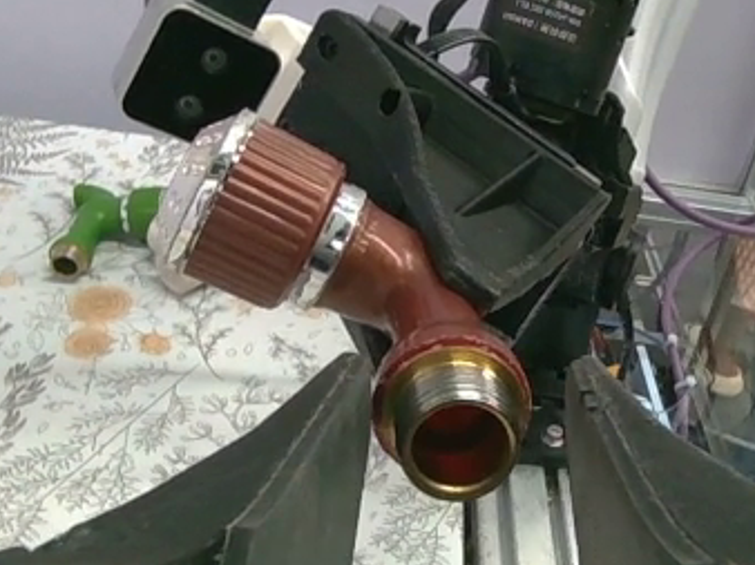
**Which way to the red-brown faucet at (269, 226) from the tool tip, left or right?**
Left

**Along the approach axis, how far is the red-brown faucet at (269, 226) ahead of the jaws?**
4.1 centimetres

